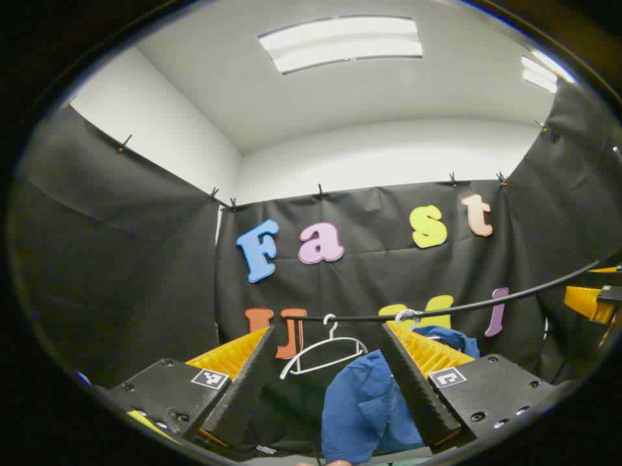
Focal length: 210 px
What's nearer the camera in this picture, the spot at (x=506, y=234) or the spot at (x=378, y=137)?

spot at (x=506, y=234)

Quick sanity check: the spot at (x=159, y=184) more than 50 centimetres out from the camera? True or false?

true

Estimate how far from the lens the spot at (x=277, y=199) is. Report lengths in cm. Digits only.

111.5

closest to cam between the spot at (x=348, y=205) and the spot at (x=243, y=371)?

spot at (x=243, y=371)

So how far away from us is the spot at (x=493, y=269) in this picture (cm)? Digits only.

64.6

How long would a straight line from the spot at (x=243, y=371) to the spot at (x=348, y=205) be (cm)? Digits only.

98.2

